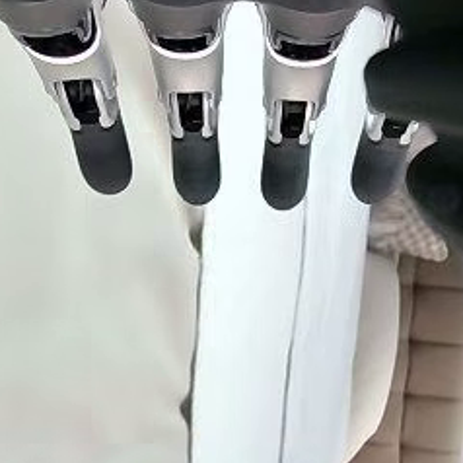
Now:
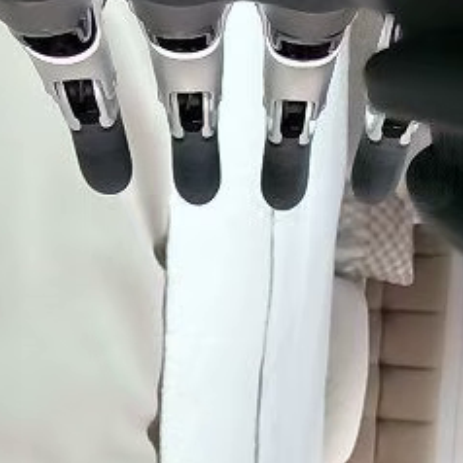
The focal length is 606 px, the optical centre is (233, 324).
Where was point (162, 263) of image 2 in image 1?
[198, 253]
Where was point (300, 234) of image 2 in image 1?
[331, 218]
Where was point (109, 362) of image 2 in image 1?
[147, 344]
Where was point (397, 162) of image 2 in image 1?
on the gripper
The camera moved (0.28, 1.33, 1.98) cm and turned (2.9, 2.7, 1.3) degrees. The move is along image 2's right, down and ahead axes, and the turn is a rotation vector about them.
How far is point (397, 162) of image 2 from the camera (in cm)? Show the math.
In image 1: it moves with the camera, so can't triangulate
Depth by eye ≈ 14.3 cm
